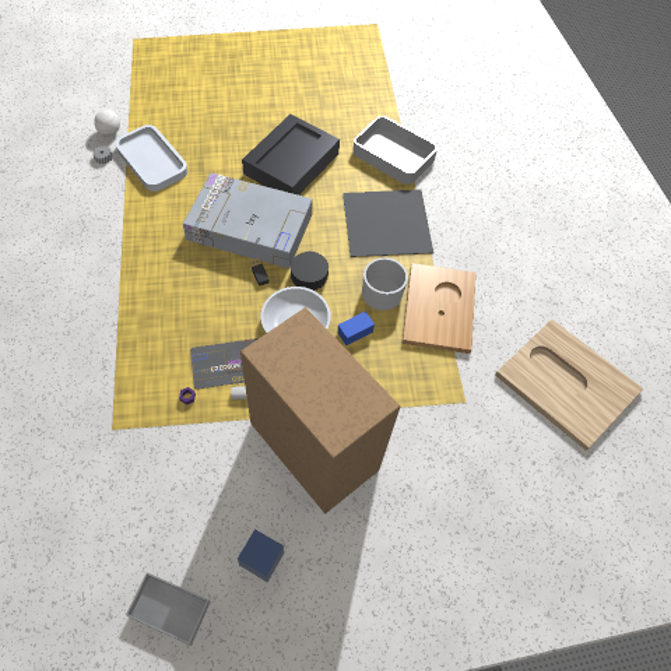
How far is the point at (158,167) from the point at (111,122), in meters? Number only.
0.094
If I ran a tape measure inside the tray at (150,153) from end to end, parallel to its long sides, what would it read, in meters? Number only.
0.098
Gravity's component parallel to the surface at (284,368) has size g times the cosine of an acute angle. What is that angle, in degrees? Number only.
90
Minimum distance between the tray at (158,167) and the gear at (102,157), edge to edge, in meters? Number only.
0.009
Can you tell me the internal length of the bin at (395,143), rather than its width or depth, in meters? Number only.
0.093
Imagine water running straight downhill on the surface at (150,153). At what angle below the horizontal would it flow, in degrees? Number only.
0
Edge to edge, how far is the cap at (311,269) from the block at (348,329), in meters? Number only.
0.064
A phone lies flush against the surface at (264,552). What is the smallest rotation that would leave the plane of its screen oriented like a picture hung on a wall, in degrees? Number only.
90
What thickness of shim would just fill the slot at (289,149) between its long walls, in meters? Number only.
0.042
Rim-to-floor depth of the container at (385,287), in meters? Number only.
0.036
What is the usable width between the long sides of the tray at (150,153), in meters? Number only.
0.054
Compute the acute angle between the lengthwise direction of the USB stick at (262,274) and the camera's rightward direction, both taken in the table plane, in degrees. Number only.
67
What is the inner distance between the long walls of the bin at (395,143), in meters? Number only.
0.063
